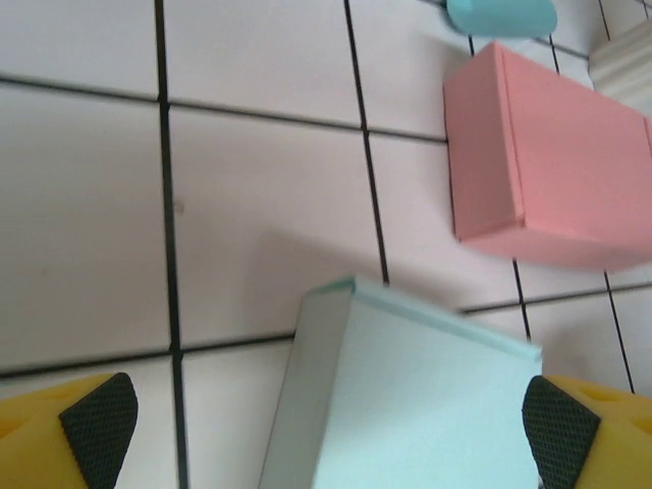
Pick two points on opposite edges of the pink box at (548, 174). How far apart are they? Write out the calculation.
Physical span ≈ 11.3 cm
Endpoints: (548, 69), (548, 263)
Span in the image = 263 − 69 = 194 px
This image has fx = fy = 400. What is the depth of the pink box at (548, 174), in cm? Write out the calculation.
Depth = focal length × physical span ÷ span in the image = 400 × 11.3 ÷ 194 = 23.3 cm
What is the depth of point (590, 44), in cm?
35.6
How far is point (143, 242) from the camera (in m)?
0.151
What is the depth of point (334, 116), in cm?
20.5
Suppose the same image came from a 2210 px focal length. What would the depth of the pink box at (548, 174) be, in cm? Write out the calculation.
Depth = focal length × physical span ÷ span in the image = 2210 × 11.3 ÷ 194 = 128.7 cm
